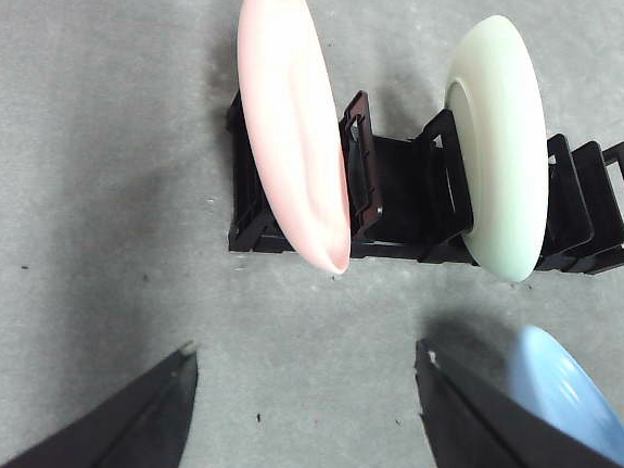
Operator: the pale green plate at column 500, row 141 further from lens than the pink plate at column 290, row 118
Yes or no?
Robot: Yes.
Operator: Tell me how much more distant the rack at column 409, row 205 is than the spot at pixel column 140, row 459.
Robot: 35.4 cm.
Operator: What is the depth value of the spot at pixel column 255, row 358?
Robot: 35.1 cm.
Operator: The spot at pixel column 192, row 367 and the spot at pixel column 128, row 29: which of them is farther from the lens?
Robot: The spot at pixel column 128, row 29.
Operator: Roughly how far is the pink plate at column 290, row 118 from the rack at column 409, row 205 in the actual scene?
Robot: 22.5 cm.
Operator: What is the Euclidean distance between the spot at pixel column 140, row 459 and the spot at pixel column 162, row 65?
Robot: 37.6 cm.
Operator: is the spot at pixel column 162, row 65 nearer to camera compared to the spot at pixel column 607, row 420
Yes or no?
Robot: No.
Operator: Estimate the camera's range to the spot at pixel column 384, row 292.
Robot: 41.4 cm.
